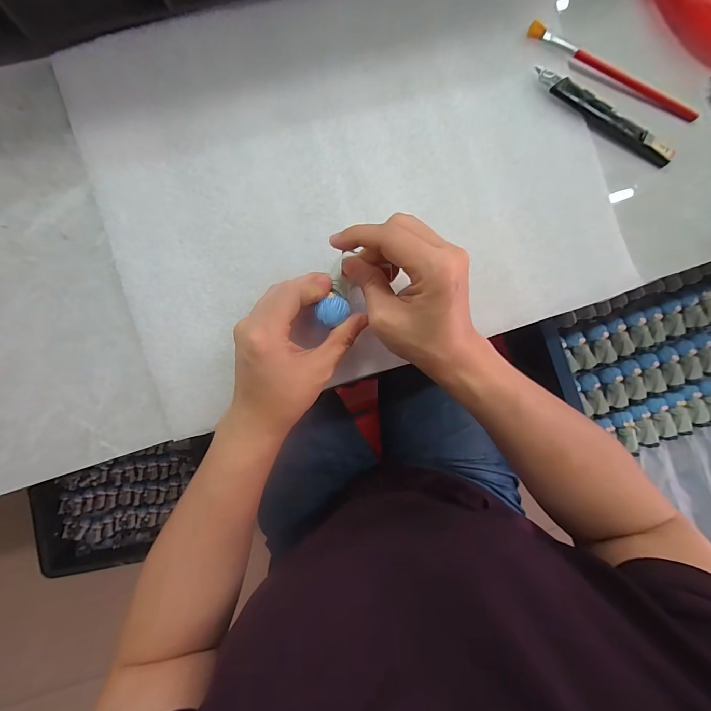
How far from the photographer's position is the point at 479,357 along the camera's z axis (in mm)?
237

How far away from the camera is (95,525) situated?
94.1cm

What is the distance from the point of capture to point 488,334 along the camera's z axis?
300mm

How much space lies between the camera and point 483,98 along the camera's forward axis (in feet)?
0.994

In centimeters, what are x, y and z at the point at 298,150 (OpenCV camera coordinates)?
(-4.6, -16.6, 29.1)

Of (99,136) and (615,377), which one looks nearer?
(99,136)

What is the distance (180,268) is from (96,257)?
66 millimetres

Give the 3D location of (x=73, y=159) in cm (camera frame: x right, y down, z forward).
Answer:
(-21.8, -15.1, 27.4)

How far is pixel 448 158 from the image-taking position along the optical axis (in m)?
0.304

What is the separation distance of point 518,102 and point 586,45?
5.45 inches

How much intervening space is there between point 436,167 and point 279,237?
14.5cm

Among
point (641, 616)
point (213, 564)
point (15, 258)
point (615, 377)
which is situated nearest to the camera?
point (641, 616)

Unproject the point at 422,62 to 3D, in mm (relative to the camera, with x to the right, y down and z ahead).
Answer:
(55, -242, 298)

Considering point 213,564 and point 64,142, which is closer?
point 213,564

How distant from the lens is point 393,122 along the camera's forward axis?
29.9 centimetres

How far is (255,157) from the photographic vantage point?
287 millimetres

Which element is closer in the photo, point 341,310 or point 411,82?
point 341,310

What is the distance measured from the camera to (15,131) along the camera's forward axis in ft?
0.896

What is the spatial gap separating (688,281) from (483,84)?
0.446m

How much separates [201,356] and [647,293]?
59.1cm

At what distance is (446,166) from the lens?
0.304 m

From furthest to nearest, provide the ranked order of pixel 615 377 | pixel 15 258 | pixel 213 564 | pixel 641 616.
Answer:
1. pixel 615 377
2. pixel 15 258
3. pixel 213 564
4. pixel 641 616

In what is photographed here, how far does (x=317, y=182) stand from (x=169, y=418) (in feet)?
0.725
